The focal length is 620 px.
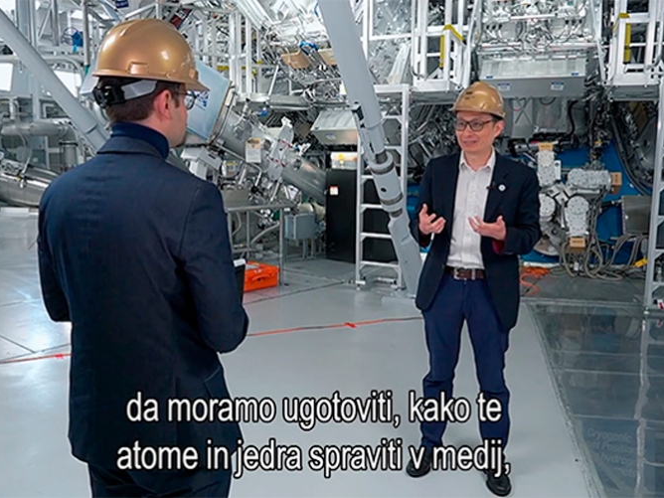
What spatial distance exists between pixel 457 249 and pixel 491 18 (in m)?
4.51

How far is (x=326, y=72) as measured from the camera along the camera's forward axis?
848 centimetres

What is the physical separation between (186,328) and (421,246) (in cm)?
168

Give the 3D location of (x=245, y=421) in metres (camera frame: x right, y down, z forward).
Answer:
(-0.49, 0.97, 3.44)

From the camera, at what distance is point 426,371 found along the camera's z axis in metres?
4.26

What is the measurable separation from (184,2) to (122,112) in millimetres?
5208

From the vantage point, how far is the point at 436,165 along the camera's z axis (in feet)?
9.25

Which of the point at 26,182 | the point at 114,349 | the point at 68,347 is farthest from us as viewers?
the point at 26,182

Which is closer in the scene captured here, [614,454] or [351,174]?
[614,454]

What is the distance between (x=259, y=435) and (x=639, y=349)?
3202 mm

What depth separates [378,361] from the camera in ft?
14.6

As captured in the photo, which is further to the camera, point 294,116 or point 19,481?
point 294,116

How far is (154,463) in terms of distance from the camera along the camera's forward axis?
57.0 inches

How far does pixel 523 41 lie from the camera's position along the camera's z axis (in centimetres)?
626

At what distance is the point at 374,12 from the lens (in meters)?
6.73

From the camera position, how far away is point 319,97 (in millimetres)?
9131

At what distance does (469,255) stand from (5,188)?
40.4 ft

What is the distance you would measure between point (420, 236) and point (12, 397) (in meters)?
2.71

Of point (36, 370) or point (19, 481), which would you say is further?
point (36, 370)

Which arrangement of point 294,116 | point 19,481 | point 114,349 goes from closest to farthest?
1. point 114,349
2. point 19,481
3. point 294,116

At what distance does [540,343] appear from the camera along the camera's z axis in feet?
16.3

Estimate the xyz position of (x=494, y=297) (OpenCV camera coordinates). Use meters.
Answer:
(0.68, 0.20, 2.61)

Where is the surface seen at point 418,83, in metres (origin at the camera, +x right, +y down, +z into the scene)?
(0.88, -1.68, 6.24)
